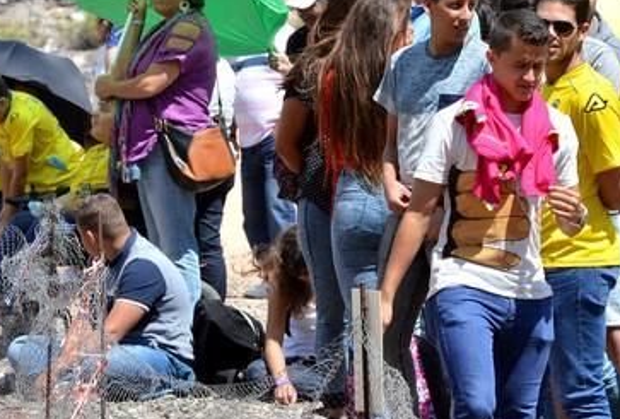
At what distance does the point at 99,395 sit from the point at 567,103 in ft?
6.27

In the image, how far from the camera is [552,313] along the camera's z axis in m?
11.7

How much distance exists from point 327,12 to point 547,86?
8.22ft

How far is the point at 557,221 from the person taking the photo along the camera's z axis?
1179cm

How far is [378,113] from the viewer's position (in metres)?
13.9

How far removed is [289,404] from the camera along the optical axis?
1645 centimetres

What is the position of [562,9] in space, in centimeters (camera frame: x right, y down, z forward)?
(79, -62, 1212)

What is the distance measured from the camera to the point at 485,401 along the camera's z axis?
11105mm

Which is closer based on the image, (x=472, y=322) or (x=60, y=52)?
(x=472, y=322)

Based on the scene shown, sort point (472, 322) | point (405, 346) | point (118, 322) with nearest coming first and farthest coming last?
1. point (472, 322)
2. point (405, 346)
3. point (118, 322)

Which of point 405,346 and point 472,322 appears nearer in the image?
point 472,322

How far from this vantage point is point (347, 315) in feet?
46.9

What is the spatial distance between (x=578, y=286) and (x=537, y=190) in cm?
67

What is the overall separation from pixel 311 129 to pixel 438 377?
139 centimetres

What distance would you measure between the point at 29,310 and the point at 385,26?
2789mm

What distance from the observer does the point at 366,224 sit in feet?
45.5

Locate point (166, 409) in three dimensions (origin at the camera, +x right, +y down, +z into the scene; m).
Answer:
(-0.59, 0.83, 16.12)

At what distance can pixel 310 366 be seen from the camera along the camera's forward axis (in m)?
17.1

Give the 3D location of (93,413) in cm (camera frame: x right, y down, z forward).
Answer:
(-76, 71, 1361)

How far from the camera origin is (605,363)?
13.5m

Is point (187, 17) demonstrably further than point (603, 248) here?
Yes

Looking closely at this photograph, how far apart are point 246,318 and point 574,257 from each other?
6779 millimetres

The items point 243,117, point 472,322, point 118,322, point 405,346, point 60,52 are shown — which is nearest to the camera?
point 472,322
